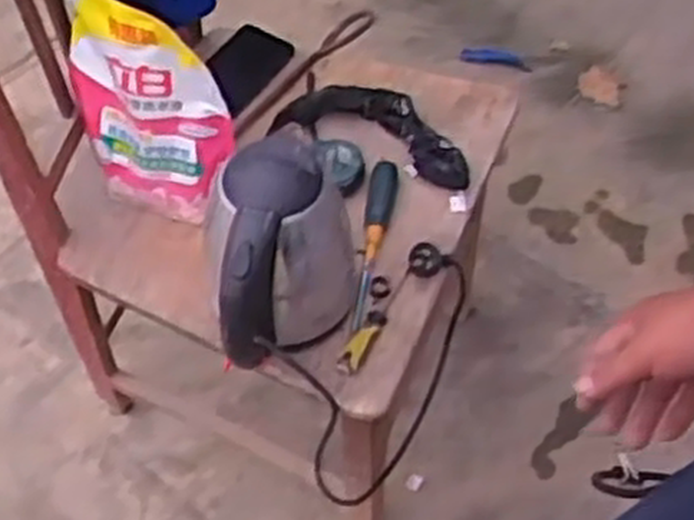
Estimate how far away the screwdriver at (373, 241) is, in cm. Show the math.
Edges: (384, 160), (358, 328)
True size parallel to the image plane ≈ 18.3 cm
Size in pixels = √((384 - 358)² + (328 - 160)²) = 170 px
Focal length ≈ 1050 px
Distance from the camera = focal length · true size / size in pixels = 1050 · 18.3 / 170 = 113.0 cm
